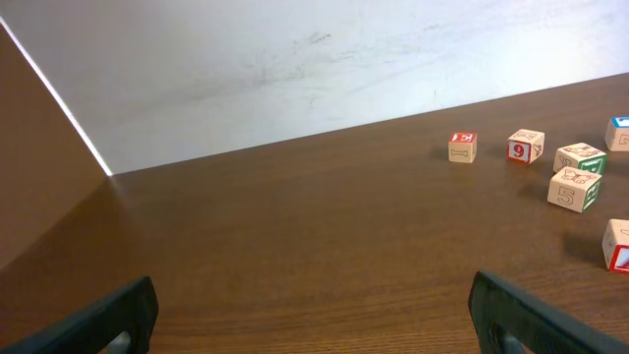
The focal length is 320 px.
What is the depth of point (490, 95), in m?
0.573
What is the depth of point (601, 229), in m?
0.285
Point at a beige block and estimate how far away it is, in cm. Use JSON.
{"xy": [575, 183], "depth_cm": 30.2}
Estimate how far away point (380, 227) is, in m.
0.356
